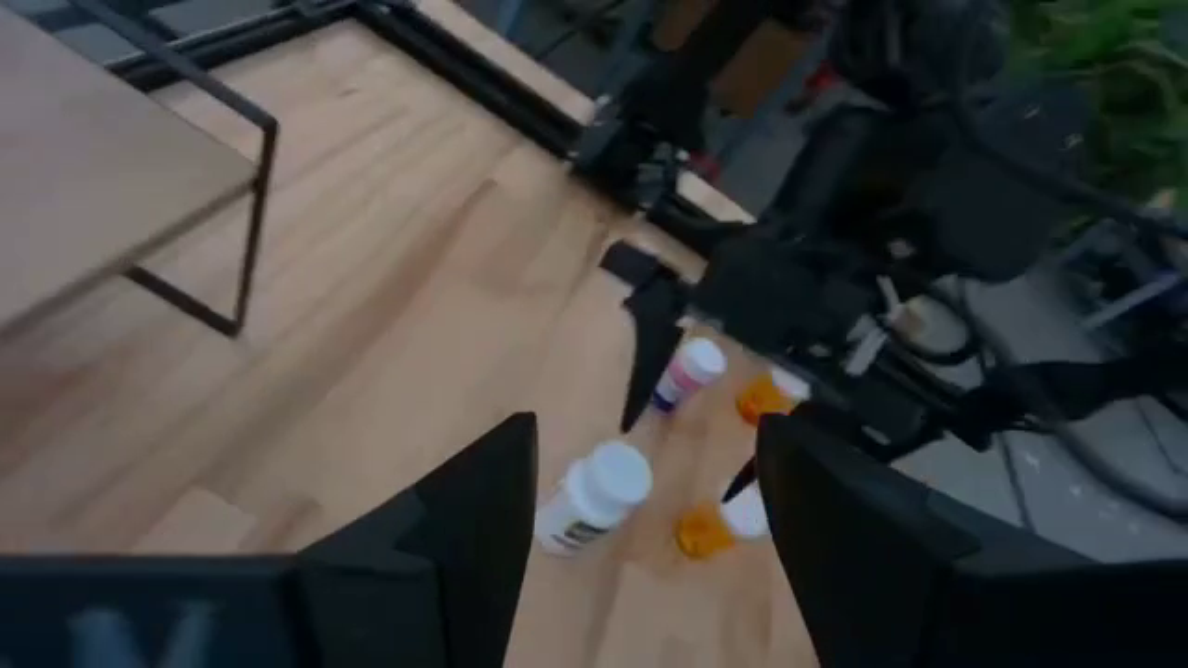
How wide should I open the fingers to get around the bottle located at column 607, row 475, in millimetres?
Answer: The bottle located at column 607, row 475: about 45mm.
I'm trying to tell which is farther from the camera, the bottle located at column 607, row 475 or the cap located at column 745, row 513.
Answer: the cap
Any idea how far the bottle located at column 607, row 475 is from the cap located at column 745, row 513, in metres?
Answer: 0.139m or so.
